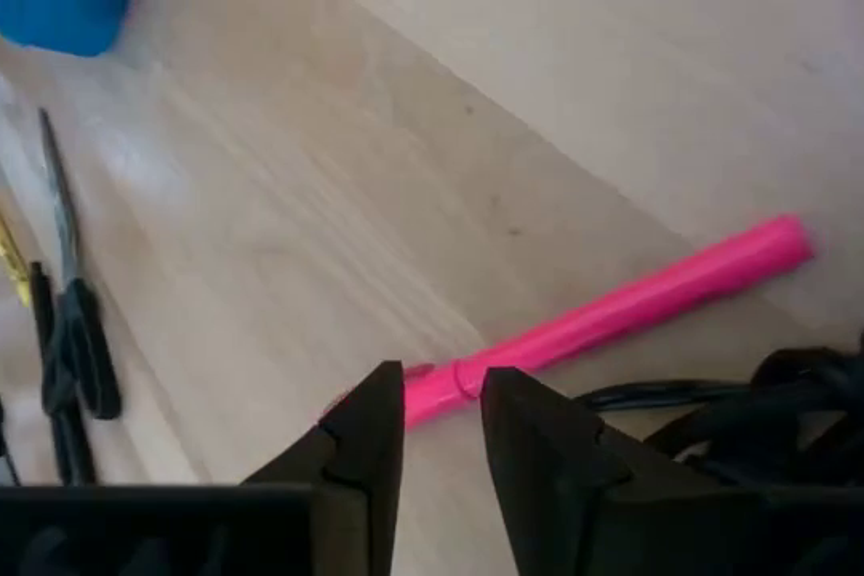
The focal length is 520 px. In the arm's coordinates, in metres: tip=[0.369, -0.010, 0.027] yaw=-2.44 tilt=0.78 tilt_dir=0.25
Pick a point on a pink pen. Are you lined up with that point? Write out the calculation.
Pink pen: pixel (762, 253)
Going straight down, the gripper lands at: (503, 361)
Error right in the image ≈ 0.052 m
Error up in the image ≈ 0.026 m
Image right, in the arm's axes = (cos(yaw), sin(yaw)) = (cos(-2.44), sin(-2.44)) = (-0.764, -0.645)
Image up, in the arm's axes = (-sin(yaw), cos(yaw)) = (0.645, -0.764)
Move = error right * image right + error up * image up = 0.052 * (-0.764, -0.645) + 0.026 * (0.645, -0.764) = (-0.023, -0.053) m
Target = tip + move = (0.369, -0.010) + (-0.023, -0.053) = (0.346, -0.063) m
Length of the move = sqrt((-0.023)^2 + (-0.053)^2) = 0.058 m
Lined up (within 0.02 m)? 0.058 >= 0.02, so no
